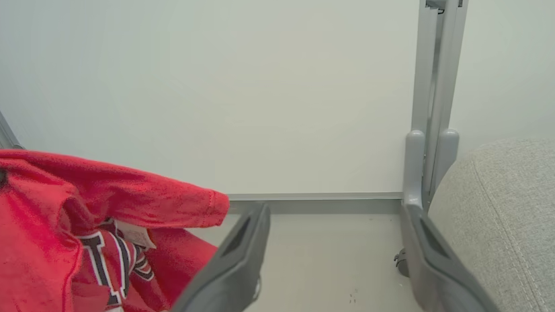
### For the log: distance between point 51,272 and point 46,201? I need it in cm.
3.9cm

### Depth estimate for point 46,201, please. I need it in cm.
19.5cm

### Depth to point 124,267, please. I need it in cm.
22.1cm

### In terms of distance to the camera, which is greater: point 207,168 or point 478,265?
point 207,168

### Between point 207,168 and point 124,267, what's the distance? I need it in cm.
60.9cm

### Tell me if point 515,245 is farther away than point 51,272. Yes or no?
yes

